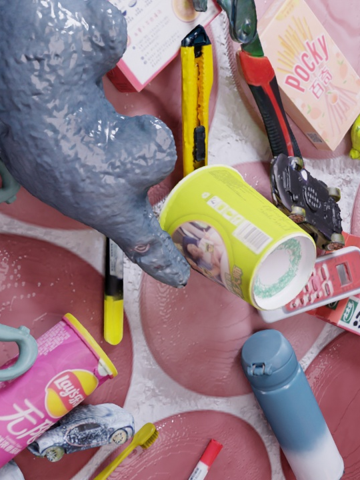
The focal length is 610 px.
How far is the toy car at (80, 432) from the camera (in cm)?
57.3
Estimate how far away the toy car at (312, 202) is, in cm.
65.3
